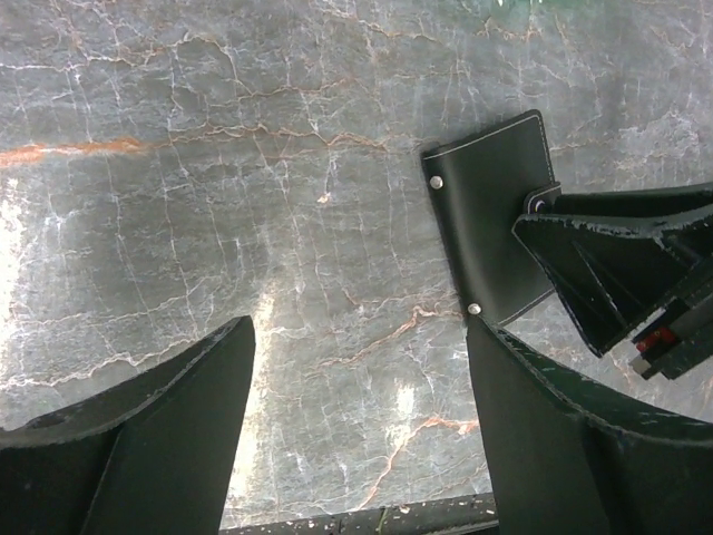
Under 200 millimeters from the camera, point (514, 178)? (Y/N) N
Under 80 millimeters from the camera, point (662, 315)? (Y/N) N
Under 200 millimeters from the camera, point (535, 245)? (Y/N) N
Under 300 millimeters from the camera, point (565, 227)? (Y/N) Y
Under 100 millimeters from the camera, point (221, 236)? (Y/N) N
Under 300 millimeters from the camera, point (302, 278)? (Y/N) Y
